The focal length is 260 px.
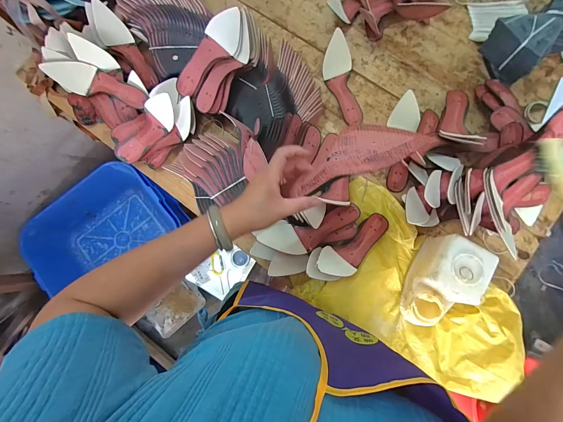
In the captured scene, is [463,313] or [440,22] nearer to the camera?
[463,313]

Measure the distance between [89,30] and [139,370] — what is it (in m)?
0.861

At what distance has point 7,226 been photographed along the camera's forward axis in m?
1.108

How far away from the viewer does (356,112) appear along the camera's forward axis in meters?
0.728

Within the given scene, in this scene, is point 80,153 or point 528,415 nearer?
point 528,415

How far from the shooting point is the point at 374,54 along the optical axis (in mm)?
765

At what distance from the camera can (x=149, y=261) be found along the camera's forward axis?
326 millimetres

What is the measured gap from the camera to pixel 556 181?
30.2 centimetres

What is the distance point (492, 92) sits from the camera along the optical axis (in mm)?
687

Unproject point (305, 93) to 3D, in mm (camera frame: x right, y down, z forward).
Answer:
(62, -299, 676)

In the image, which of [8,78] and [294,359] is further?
[8,78]

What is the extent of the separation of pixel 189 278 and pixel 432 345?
33.22 inches

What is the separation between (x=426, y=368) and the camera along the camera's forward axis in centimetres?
61.0

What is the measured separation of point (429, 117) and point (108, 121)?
872 millimetres

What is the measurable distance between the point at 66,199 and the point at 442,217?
1.450 meters

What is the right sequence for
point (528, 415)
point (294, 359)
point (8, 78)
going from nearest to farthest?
point (294, 359) < point (528, 415) < point (8, 78)

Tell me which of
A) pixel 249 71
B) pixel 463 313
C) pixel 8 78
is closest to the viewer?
pixel 463 313

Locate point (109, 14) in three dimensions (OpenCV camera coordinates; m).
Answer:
(-0.446, -0.508, 0.686)

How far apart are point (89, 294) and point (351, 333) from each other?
33.1 centimetres

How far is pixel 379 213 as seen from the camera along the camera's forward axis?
2.207 feet

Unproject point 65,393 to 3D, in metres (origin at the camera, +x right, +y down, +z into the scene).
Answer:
(-0.145, 0.123, 0.177)

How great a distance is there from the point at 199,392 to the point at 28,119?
48.95 inches

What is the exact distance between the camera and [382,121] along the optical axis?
0.733 metres
